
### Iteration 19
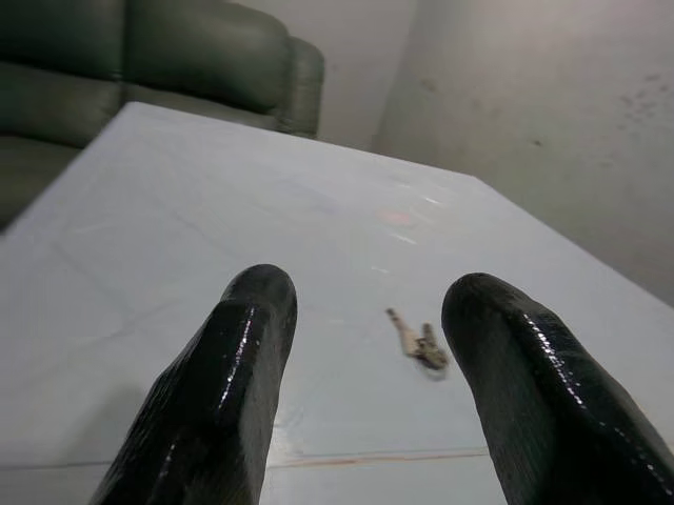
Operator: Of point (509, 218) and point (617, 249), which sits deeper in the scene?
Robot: Point (617, 249)
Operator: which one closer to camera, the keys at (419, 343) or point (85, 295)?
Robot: Point (85, 295)

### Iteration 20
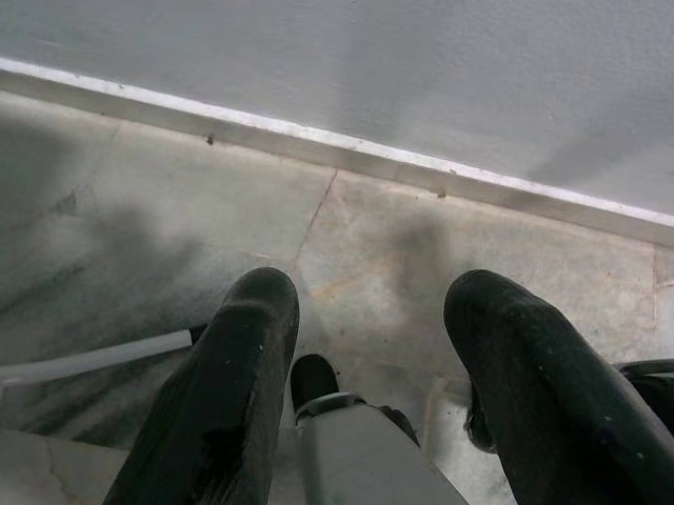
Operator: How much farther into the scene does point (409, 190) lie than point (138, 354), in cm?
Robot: ~14.1 centimeters
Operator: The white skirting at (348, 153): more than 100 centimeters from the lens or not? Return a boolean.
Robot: False
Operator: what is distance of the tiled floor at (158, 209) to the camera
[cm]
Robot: ~66.2 centimeters
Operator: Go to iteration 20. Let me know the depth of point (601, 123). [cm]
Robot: ~44.6 centimeters
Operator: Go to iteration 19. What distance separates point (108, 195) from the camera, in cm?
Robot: ~40.7 centimeters
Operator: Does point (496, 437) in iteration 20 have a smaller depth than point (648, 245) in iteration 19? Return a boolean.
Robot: True
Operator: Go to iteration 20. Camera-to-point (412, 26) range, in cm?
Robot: ~37.1 centimeters
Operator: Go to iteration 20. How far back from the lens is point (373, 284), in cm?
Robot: ~68.6 centimeters
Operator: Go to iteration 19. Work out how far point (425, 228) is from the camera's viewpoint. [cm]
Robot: ~58.5 centimeters
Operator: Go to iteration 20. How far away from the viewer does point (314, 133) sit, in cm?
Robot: ~60.4 centimeters
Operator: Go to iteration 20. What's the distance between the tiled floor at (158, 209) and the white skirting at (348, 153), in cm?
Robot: ~30.7 centimeters
